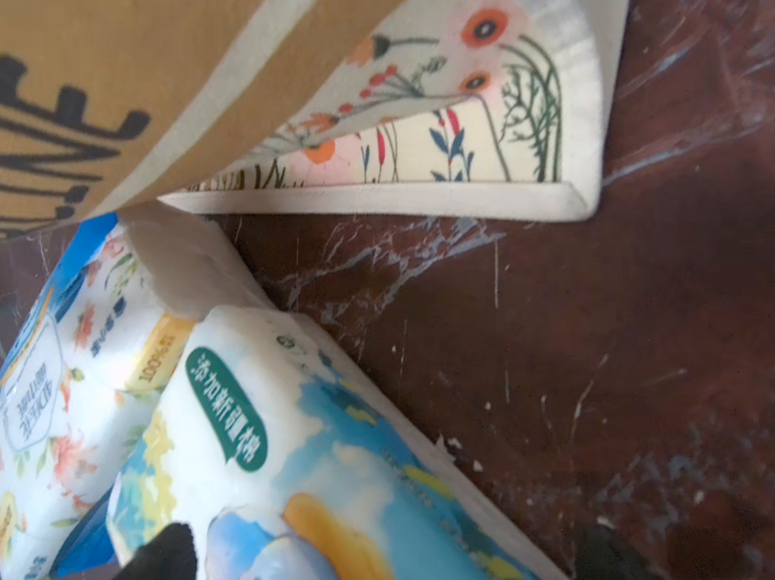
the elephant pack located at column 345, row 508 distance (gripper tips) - 1 centimetre
